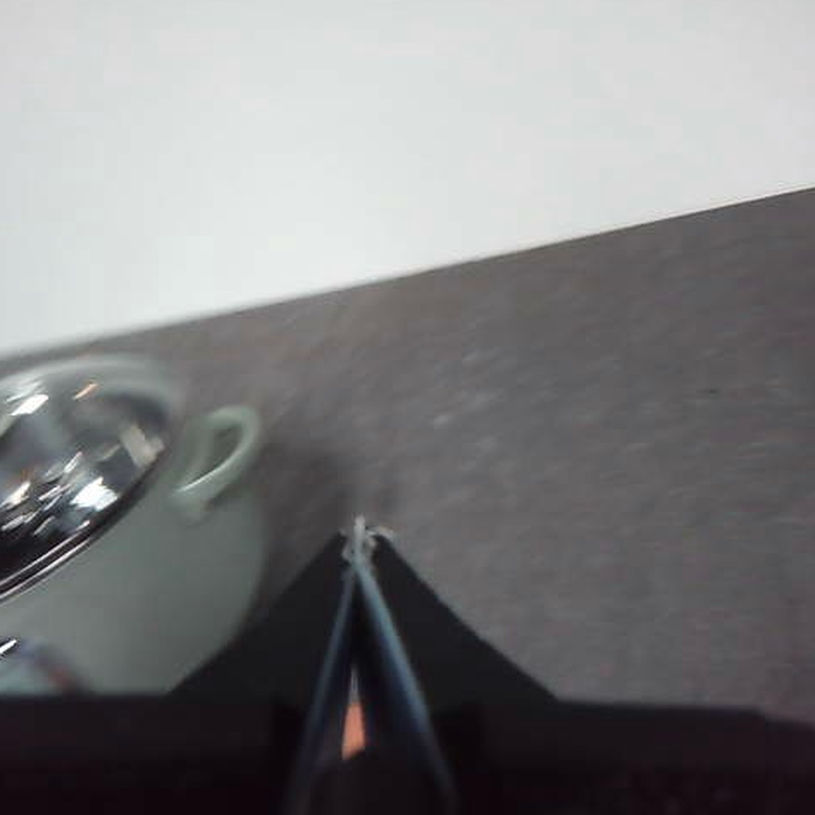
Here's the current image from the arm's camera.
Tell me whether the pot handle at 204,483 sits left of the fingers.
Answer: Yes
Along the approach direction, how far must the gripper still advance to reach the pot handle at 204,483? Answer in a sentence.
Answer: Along the tool axis, the pot handle at 204,483 sits beyond the tool tip by 0.239 m.
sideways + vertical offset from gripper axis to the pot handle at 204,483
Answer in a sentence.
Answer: The gripper should go 0.082 m to the left and 0.111 m down.
